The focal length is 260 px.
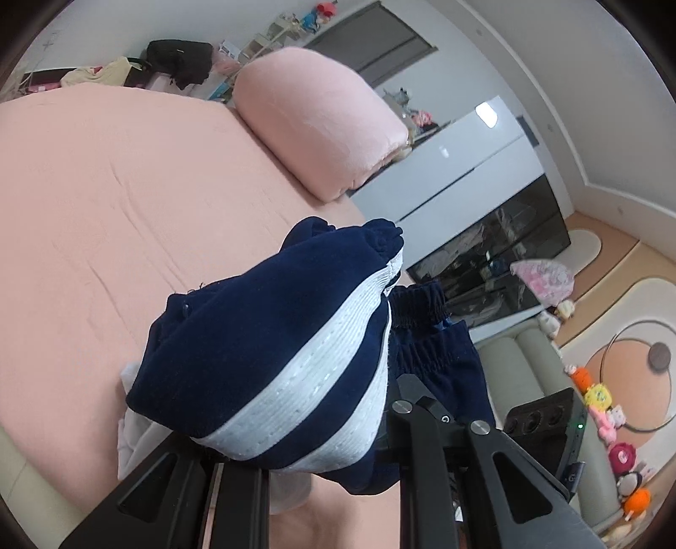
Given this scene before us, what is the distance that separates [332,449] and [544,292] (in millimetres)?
2135

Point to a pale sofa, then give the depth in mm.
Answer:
[519,359], 1299 mm

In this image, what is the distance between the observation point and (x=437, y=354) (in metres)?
0.147

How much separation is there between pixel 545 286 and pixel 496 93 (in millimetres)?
1745

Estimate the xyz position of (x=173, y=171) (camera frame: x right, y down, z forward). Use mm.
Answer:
(-272, -202, 352)

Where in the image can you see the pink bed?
[105, 190]

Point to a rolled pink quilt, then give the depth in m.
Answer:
[320, 123], 0.644 m

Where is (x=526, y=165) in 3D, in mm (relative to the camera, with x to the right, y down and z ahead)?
(1556, -1007, 1521)

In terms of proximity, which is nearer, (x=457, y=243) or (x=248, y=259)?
(x=248, y=259)

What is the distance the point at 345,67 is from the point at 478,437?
1.031 metres

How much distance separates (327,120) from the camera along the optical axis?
0.642 metres

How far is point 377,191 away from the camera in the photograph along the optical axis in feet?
6.222

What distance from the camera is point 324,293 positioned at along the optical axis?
7.1 cm

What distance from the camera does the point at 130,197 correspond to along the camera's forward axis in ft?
0.835

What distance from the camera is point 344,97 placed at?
2.105 ft

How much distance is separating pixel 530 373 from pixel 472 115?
186.1cm

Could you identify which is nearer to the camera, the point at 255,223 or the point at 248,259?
the point at 248,259

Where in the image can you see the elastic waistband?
[416, 304]

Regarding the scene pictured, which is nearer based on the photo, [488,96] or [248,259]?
[248,259]

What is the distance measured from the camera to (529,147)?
144.4cm

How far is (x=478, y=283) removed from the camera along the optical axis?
207.1cm
